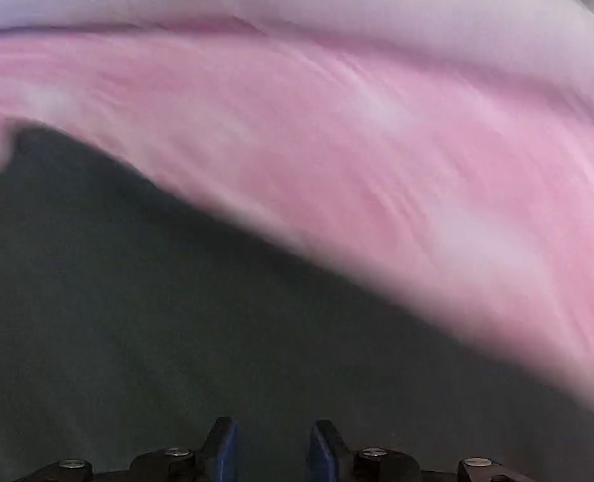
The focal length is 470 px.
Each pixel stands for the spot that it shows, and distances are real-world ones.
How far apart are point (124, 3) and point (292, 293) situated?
1.332ft

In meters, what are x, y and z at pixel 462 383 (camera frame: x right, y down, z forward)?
(0.070, 0.057, 0.181)

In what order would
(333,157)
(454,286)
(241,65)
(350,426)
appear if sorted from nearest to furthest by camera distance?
(350,426) < (454,286) < (333,157) < (241,65)

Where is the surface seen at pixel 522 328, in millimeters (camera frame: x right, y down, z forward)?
(108, 38, 203)

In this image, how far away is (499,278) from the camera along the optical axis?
0.22m

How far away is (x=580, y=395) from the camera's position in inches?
7.04

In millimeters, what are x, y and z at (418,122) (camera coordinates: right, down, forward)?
(86, -86, 319)

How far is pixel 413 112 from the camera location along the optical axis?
32.9 cm

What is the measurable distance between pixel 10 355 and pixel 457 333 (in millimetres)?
198

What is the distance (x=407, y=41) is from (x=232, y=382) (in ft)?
1.17

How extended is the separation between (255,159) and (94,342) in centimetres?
14.3

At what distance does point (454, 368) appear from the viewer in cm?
18.6

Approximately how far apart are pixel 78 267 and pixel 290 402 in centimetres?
12.2

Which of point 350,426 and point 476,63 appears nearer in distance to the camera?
point 350,426

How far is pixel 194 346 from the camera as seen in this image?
0.606ft

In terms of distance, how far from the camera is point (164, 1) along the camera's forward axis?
43.2 cm

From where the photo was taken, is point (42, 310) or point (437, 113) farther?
point (437, 113)

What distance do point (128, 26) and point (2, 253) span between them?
0.32 m

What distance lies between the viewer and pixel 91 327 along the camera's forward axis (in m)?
0.19

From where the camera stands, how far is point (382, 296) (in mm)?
209

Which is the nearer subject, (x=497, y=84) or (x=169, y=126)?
(x=169, y=126)

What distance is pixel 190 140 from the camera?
0.933ft

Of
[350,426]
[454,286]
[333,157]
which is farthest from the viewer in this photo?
[333,157]
